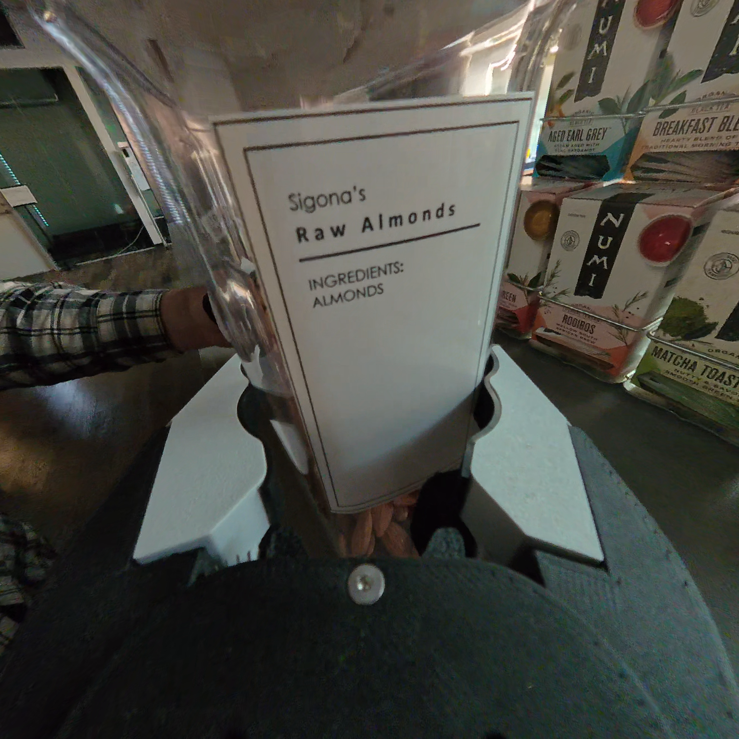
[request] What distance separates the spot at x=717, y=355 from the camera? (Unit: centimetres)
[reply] 20.6
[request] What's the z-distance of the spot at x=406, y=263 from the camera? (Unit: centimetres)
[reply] 6.9
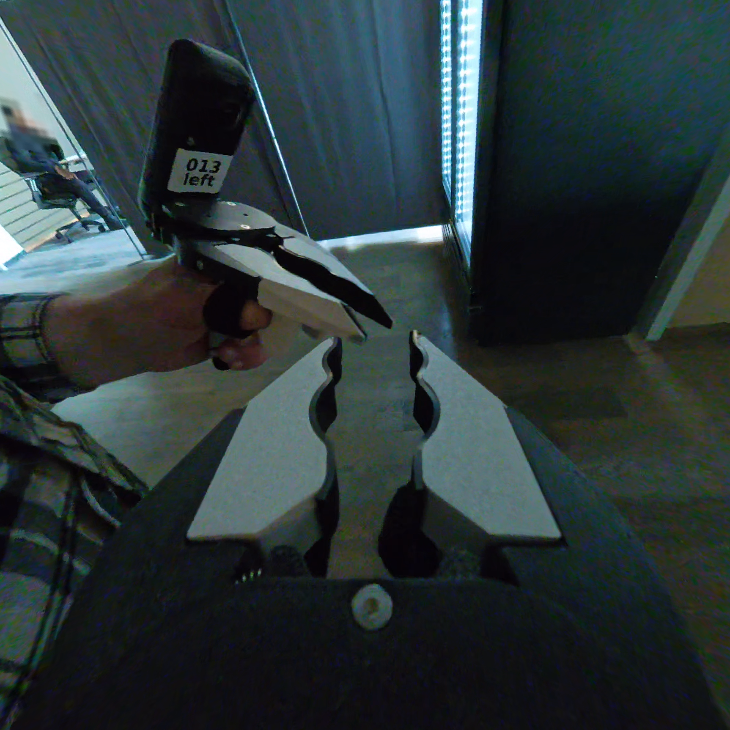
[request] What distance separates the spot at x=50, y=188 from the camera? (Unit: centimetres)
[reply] 381.5
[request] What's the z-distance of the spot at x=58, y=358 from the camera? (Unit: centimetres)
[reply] 26.2
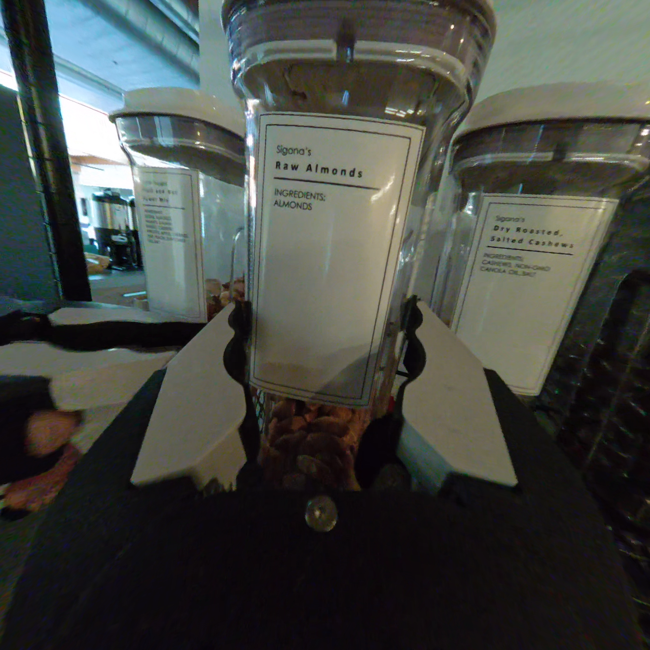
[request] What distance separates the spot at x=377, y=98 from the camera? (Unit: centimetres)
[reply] 9.3
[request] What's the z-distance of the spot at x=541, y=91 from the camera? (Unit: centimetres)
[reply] 12.7
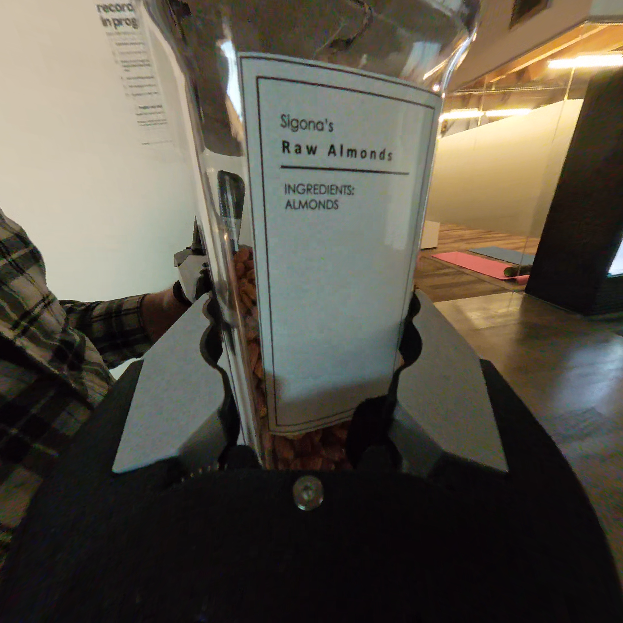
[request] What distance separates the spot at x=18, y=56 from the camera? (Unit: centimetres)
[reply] 60.7
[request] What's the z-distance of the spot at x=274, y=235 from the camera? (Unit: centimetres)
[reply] 9.1
